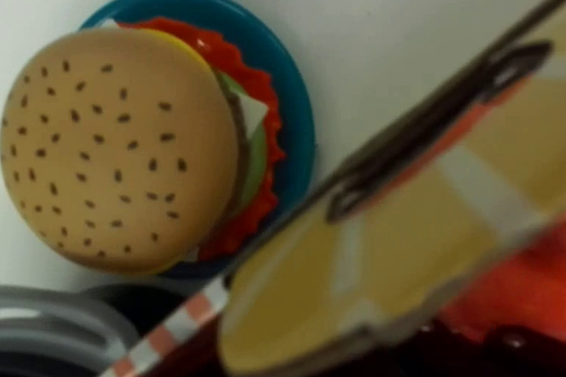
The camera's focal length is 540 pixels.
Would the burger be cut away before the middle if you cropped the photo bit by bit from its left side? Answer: Yes
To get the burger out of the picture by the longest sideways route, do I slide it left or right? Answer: Right
